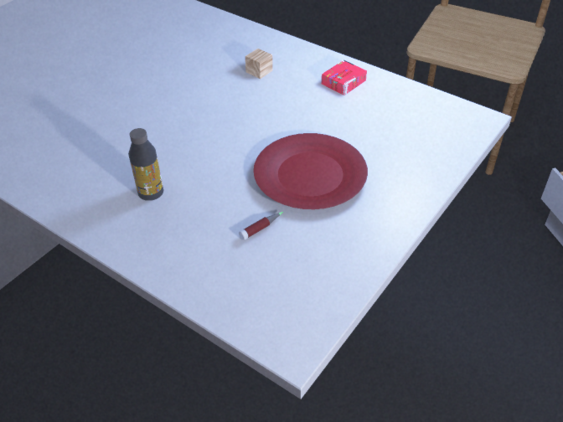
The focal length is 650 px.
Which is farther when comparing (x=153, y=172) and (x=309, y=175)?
(x=309, y=175)

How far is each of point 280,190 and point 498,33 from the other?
1.622 meters

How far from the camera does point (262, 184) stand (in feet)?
4.095

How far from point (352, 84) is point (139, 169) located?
0.552 meters

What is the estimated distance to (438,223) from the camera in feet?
7.908

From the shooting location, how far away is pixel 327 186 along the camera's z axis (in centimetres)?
125.8

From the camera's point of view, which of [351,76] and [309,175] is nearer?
[309,175]

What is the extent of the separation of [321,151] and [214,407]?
94.6 centimetres

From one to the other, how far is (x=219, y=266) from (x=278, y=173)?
0.254 metres

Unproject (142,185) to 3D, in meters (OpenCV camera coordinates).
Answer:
(-0.260, -0.048, 1.215)

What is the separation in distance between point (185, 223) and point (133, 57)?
0.594m

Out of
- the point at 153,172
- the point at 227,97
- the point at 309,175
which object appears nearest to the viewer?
the point at 153,172

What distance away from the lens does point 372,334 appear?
81.58 inches

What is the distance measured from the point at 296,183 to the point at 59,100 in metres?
0.604

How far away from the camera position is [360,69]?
1497 millimetres

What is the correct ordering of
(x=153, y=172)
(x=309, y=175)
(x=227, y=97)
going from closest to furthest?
1. (x=153, y=172)
2. (x=309, y=175)
3. (x=227, y=97)

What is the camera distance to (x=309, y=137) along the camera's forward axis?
4.419ft

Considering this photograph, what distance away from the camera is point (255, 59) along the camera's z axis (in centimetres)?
150.1

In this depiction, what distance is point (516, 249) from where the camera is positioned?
7.596 ft

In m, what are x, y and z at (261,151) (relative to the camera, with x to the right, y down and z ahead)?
(-0.040, -0.120, 1.314)

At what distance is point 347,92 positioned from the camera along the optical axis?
1474mm

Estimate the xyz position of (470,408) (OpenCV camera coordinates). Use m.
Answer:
(0.552, 0.577, 1.889)
